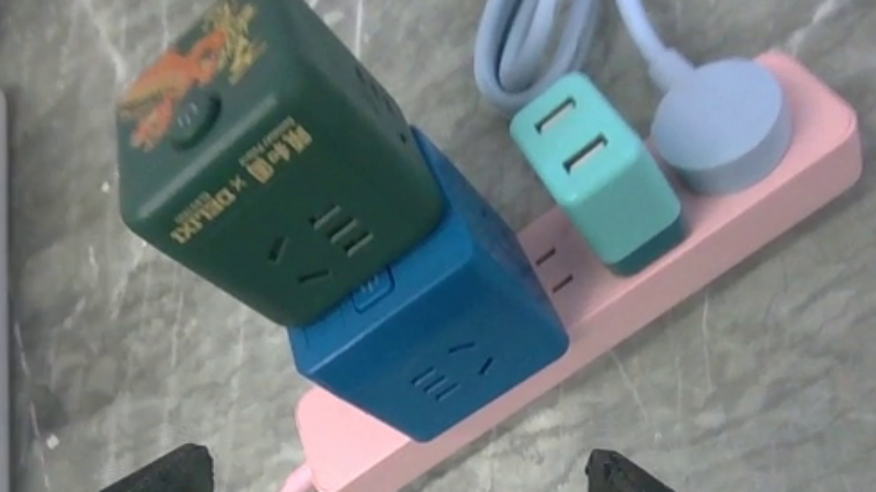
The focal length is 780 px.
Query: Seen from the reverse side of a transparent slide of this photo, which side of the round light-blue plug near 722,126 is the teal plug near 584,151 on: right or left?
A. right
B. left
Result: A. right
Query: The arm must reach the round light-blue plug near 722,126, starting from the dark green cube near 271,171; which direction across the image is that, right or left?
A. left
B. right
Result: B. right
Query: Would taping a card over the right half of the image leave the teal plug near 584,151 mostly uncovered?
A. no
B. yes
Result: A. no
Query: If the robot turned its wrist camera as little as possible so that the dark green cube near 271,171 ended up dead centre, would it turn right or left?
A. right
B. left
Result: B. left
